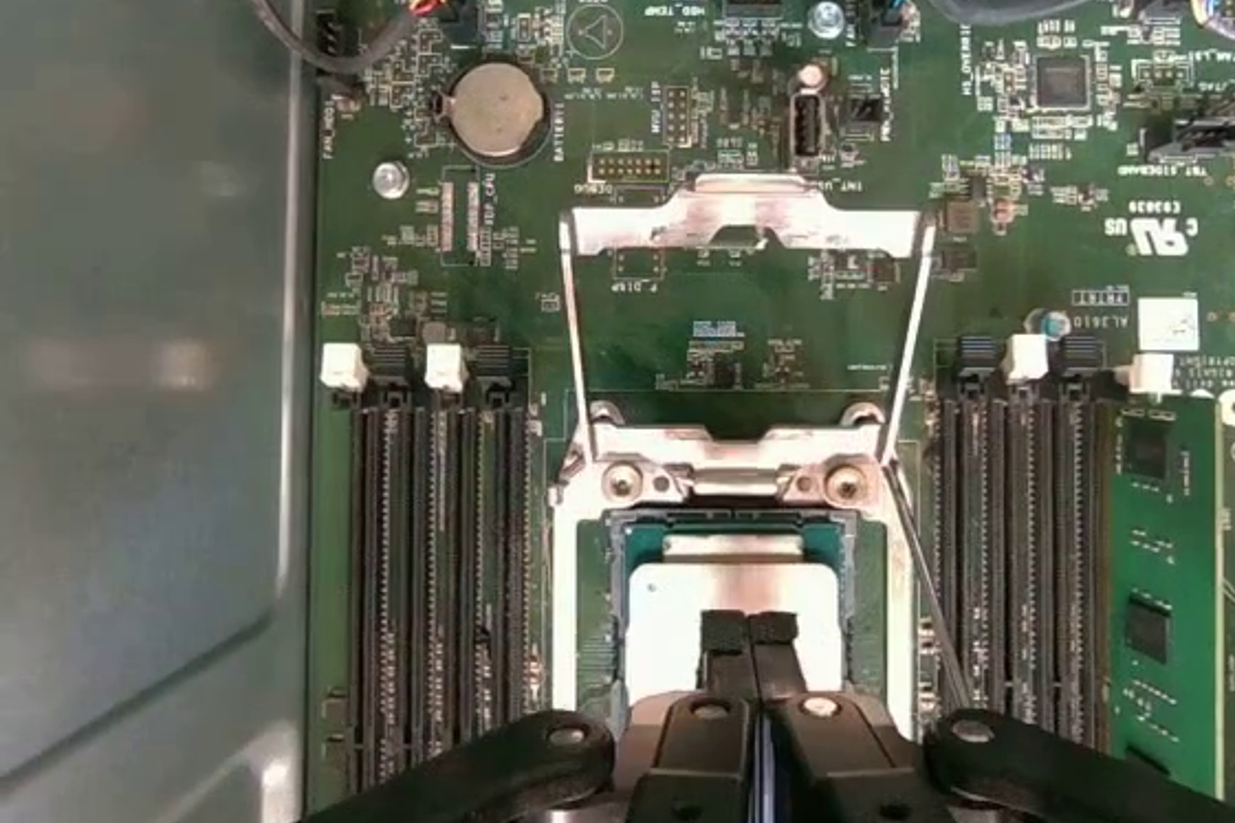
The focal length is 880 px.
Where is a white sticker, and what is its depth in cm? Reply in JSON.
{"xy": [1167, 317], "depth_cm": 18.8}
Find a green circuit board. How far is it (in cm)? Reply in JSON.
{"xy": [1112, 168], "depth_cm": 18.9}
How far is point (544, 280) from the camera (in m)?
0.188
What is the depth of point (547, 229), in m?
0.188
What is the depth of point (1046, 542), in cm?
18.2
